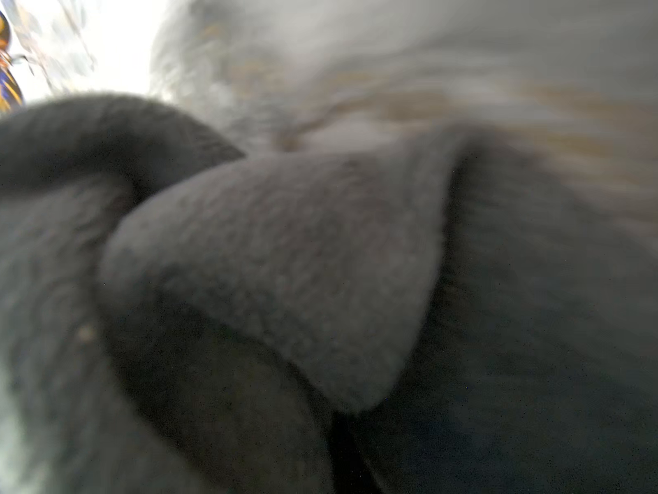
the point at [408, 48] → the blurred grey marbled worktop near [399, 64] length	0.1 inches
d(the point at [433, 66], the point at [277, 102])	1.4 inches
point-to-point distance the point at [221, 33]–the point at [259, 29]	0.6 inches
camera range to the blurred grey marbled worktop near [399, 64]	2.0 inches
